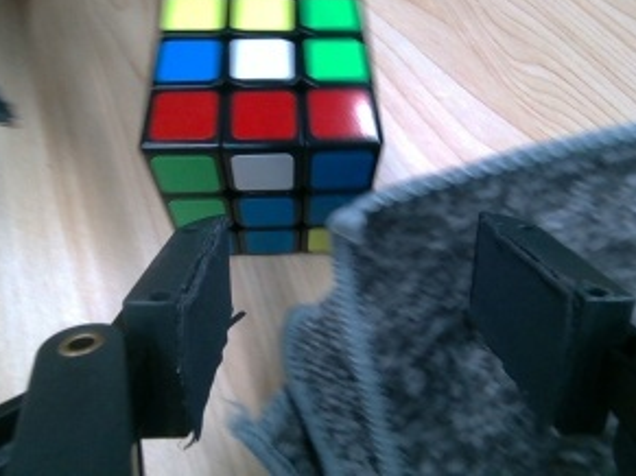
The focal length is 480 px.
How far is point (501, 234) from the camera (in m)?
0.087
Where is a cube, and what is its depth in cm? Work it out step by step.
Pixel: (263, 138)
Edges: (145, 124), (379, 124)
Apparent size = 379 − 145 = 234 px
Real size ≈ 4.8 cm
Depth = focal length × real size ÷ apparent size = 480 × 4.8 ÷ 234 = 9.8 cm
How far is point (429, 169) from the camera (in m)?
0.176
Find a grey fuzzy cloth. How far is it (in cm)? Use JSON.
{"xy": [352, 411], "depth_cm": 11.9}
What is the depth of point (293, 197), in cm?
12.4
